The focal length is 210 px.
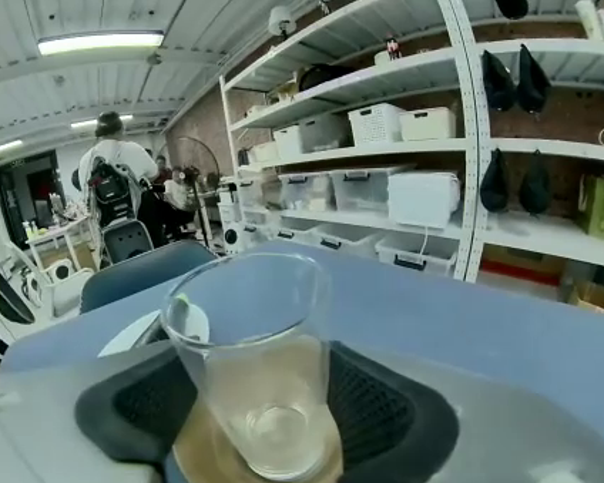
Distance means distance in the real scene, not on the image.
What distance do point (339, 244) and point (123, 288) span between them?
1227 mm

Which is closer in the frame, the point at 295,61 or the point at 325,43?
the point at 325,43

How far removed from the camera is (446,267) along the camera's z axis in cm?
99.4

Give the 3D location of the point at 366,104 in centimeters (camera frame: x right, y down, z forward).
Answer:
(55.5, -108.8, 156.7)

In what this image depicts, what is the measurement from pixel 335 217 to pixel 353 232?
0.667 feet

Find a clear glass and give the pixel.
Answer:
[250,351]

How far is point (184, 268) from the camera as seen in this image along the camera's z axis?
1.416 ft

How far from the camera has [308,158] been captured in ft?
4.716

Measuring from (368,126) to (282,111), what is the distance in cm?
73.1

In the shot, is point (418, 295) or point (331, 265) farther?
point (331, 265)

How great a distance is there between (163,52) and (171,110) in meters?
2.000

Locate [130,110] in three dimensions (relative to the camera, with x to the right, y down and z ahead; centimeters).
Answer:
(-320.4, -258.6, 291.8)

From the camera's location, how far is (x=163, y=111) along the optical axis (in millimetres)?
3529

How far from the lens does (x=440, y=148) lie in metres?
0.905

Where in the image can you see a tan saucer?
(220, 482)

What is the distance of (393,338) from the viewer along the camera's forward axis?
0.210 meters

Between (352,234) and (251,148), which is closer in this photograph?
(352,234)

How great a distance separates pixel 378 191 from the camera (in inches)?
48.96

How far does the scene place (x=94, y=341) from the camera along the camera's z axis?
0.631 feet
